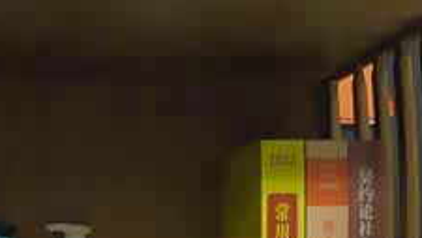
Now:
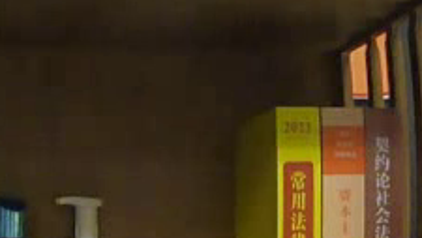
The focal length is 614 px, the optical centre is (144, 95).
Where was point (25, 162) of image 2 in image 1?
[14, 188]
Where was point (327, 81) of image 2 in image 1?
[314, 110]
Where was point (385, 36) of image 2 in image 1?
[372, 67]
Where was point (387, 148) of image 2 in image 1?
[370, 180]
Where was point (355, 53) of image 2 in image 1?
[342, 82]
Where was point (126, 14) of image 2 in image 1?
[115, 45]
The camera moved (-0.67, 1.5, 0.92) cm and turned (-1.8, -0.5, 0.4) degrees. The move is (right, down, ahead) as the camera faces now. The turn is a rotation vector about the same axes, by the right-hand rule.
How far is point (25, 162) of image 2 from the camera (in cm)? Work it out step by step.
Same point in image 1: (14, 188)
Lens distortion: too large to triangulate
Estimated depth ≈ 67.3 cm
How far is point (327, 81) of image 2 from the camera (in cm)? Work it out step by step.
Same point in image 1: (314, 110)
Lens distortion: too large to triangulate
Estimated depth ≈ 71.2 cm
